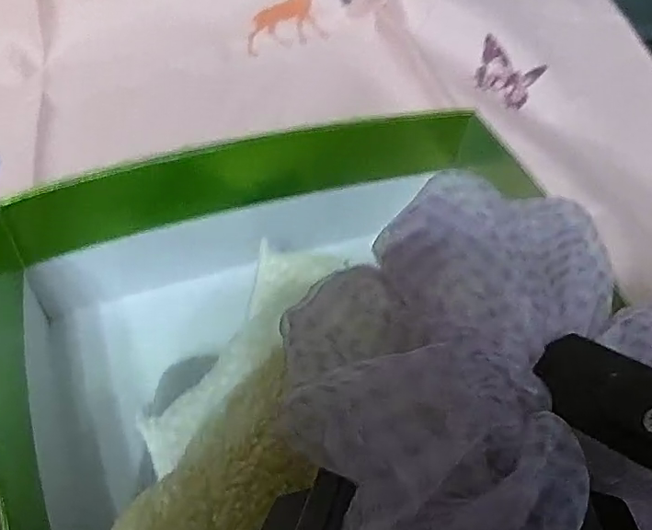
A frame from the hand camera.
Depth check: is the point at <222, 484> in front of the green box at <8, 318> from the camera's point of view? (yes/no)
yes
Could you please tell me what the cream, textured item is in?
The open box
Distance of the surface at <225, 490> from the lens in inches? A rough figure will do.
I'd estimate 5 inches.
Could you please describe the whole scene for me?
An open box with a green rim and a pale interior sits on a pink surface printed with small animal and butterfly pictures. A cream, textured soft item is in the box, and a ruffled, greyish-purple sheer item with dark speckles is in front of it. Black gripper parts can be seen towards the lower right.
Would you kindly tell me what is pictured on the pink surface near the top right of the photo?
It is a purplish butterfly print.
